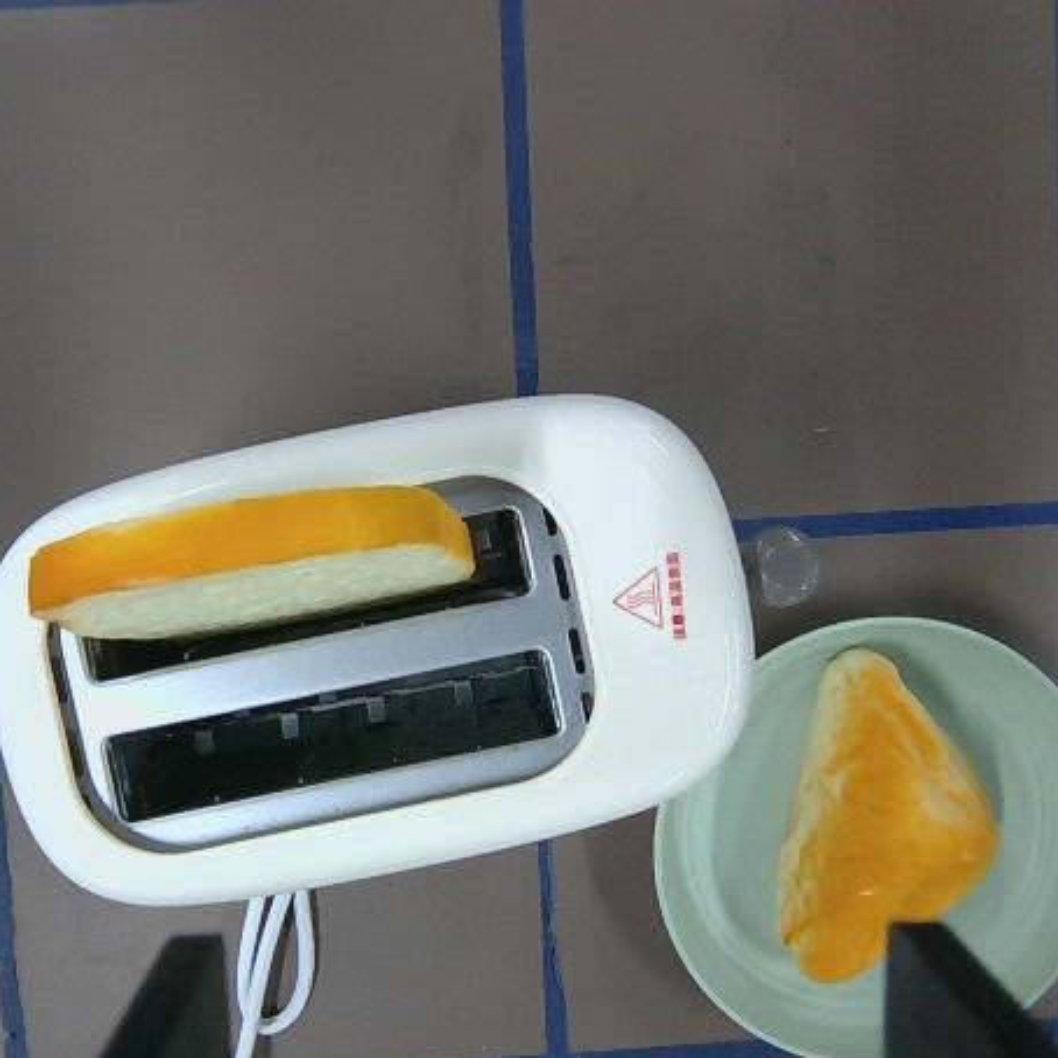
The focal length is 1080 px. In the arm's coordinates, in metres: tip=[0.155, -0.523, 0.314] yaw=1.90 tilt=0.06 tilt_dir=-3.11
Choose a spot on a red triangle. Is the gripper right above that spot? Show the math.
Red triangle: at (649, 595)
Going straight down, the gripper lands at: (503, 740)
Offset right in the image ≈ 0.043 m
Offset up in the image ≈ 0.042 m
Image right, in the arm's axes = (cos(yaw), sin(yaw)) = (cos(1.90), sin(1.90)) = (-0.323, 0.946)
Image up, in the arm's axes = (-sin(yaw), cos(yaw)) = (-0.946, -0.323)
Move = offset right · image right + offset up · image up = 0.043 · (-0.323, 0.946) + 0.042 · (-0.946, -0.323) = (-0.054, 0.027) m
Goal = tip + move = (0.155, -0.523) + (-0.054, 0.027) = (0.101, -0.496) m
Length of the move = √((-0.054)² + 0.027²) = 0.060 m
Lined up (within 0.02 m)? 0.060 ≥ 0.02, so no
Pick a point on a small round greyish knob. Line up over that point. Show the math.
Small round greyish knob: at (784, 562)
Going straight down, the gripper lands at: (503, 740)
Offset right in the image ≈ 0.131 m
Offset up in the image ≈ 0.043 m
Image right, in the arm's axes = (cos(yaw), sin(yaw)) = (cos(1.90), sin(1.90)) = (-0.323, 0.946)
Image up, in the arm's axes = (-sin(yaw), cos(yaw)) = (-0.946, -0.323)
Move = offset right · image right + offset up · image up = 0.131 · (-0.323, 0.946) + 0.043 · (-0.946, -0.323) = (-0.083, 0.110) m
Goal = tip + move = (0.155, -0.523) + (-0.083, 0.110) = (0.072, -0.413) m
Length of the move = √((-0.083)² + 0.110²) = 0.138 m
Lined up before the move (within 0.02 m)? 0.138 ≥ 0.02, so no
